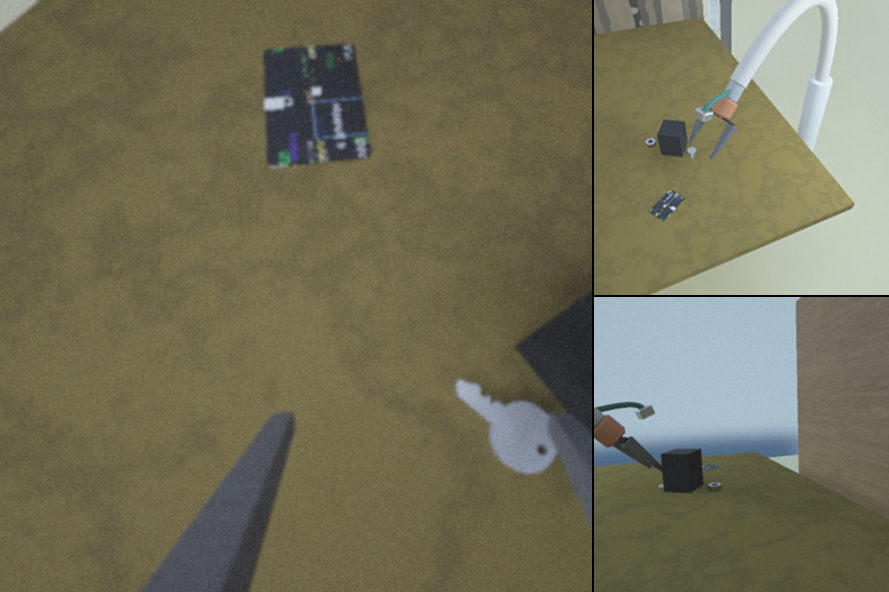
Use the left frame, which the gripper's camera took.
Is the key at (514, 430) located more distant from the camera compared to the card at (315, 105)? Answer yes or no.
No.
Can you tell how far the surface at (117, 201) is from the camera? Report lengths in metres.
0.213 metres.
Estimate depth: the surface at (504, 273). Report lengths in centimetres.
16.0 centimetres.
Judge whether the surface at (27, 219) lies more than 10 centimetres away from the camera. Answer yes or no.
Yes.
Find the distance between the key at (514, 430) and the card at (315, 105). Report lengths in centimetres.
19.1 centimetres.
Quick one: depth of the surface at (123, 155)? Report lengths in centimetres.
22.4 centimetres.
